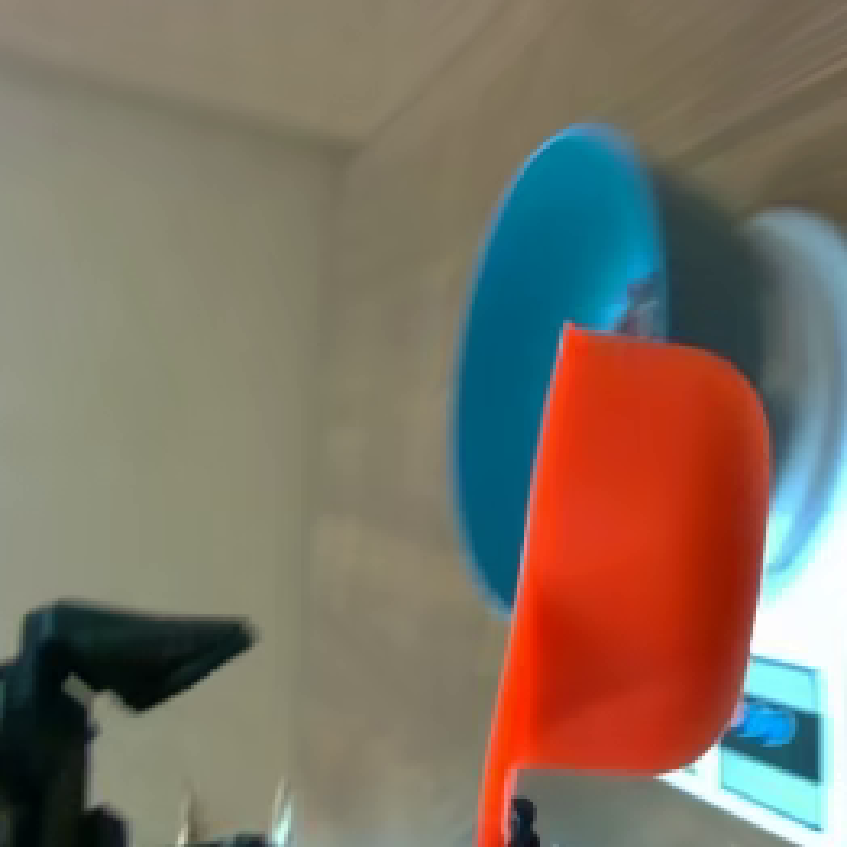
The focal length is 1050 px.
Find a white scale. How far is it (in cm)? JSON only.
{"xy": [787, 774], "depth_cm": 36.2}
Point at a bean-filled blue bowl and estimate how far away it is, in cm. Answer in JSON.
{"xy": [612, 253], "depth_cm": 41.6}
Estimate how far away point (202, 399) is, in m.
1.060
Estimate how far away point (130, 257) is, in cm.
100.2
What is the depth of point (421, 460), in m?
0.816
